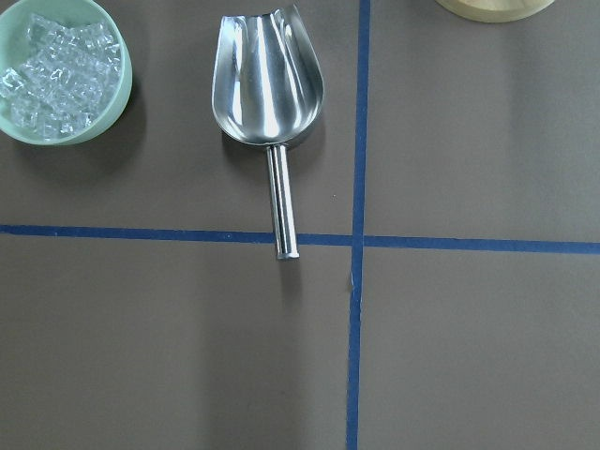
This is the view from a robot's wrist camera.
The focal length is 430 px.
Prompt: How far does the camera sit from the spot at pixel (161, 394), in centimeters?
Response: 39.7 cm.

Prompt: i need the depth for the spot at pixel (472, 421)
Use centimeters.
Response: 37.4 cm.

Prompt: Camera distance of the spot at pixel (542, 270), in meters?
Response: 0.378 m.

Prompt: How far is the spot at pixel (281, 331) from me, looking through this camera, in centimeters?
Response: 39.3 cm.

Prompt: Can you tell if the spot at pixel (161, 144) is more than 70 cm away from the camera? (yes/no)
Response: No.

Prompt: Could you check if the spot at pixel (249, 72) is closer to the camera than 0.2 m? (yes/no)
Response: No.

